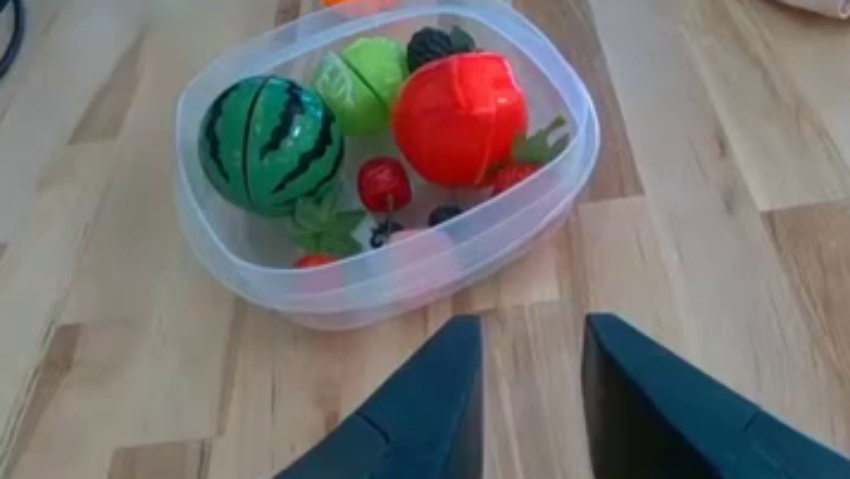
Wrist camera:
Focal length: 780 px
Q1. Quick one: lateral offset from the jaws to the green apple seen at [363, 77], in metres? Tell me briefly.
A1. About 0.057 metres to the left.

Q2. Would the striped melon remain out ahead of the end effector after it moves 0.3 metres forward?
A2. Nope.

Q3. what sideways move puts the gripper in line with the striped melon, in metres? Answer in a sentence.
A3. That's 0.089 metres to the left.

Q4. How much more forward travel do the fingers need to be level with the green apple seen at [363, 77], in metres? Tell me briefly.
A4. Looks like 0.232 metres.

